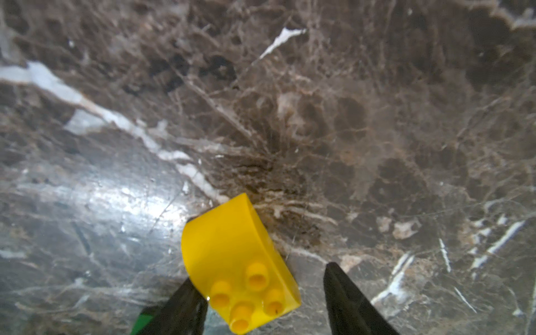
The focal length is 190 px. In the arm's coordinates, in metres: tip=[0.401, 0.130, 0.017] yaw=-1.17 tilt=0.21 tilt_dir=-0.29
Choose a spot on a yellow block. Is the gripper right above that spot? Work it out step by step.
Yellow block: at (239, 272)
Where the gripper would land: (267, 265)
Offset right in the picture ≈ -0.014 m
Offset up in the picture ≈ 0.018 m, ignoring height (the point only appears below the landing spot because of the viewpoint)
Picture right, in the arm's axes = (cos(yaw), sin(yaw)) = (cos(-1.17), sin(-1.17)) = (0.390, -0.921)
Picture up, in the arm's axes = (-sin(yaw), cos(yaw)) = (0.921, 0.390)
Move = offset right × picture right + offset up × picture up = -0.014 × (0.390, -0.921) + 0.018 × (0.921, 0.390) = (0.011, 0.020) m
Target = tip + move = (0.401, 0.130) + (0.011, 0.020) = (0.412, 0.150) m
Distance to move = √(0.011² + 0.020²) = 0.023 m
Lined up (within 0.02 m)? 0.023 ≥ 0.02, so no
